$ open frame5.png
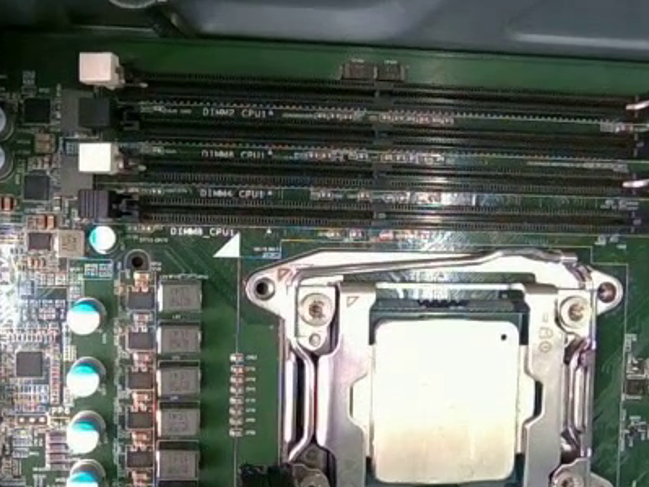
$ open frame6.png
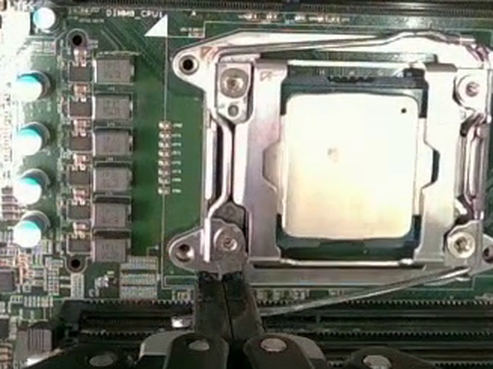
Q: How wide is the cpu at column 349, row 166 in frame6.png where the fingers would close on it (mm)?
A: The cpu at column 349, row 166 in frame6.png: about 40 millimetres.
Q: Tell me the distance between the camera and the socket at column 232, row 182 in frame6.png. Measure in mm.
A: Depth: 175 millimetres.
